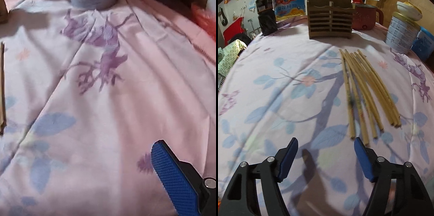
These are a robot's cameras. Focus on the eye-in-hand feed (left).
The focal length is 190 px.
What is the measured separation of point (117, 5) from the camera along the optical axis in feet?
1.338

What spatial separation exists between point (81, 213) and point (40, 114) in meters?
0.157

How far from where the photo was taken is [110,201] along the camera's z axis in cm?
21.0

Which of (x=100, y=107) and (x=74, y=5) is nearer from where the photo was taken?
(x=100, y=107)

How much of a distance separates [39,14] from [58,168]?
0.374m

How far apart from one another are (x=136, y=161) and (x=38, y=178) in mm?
129

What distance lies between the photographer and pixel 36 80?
0.308 m

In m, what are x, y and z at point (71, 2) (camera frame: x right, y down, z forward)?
(-0.084, -0.268, 0.422)

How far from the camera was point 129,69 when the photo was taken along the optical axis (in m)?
0.312

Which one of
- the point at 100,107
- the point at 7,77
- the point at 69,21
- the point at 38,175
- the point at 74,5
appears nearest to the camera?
the point at 38,175

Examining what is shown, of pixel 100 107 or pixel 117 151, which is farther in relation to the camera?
pixel 100 107

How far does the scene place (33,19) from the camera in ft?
1.315

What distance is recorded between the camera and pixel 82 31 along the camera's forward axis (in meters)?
0.373

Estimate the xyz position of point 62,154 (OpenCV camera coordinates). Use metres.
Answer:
(-0.059, 0.063, 0.245)

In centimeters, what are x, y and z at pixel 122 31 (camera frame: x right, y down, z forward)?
(3.4, -15.5, 36.5)

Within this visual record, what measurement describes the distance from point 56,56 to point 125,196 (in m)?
0.266

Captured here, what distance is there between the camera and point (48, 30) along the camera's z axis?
37.7cm

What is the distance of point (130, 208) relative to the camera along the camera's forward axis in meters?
0.208

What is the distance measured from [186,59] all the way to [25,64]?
300 millimetres

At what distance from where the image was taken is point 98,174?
0.750 feet

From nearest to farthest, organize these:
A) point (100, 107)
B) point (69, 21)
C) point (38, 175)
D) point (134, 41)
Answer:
point (38, 175) → point (100, 107) → point (134, 41) → point (69, 21)

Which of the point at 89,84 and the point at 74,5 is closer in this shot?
the point at 89,84

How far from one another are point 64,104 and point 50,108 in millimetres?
22
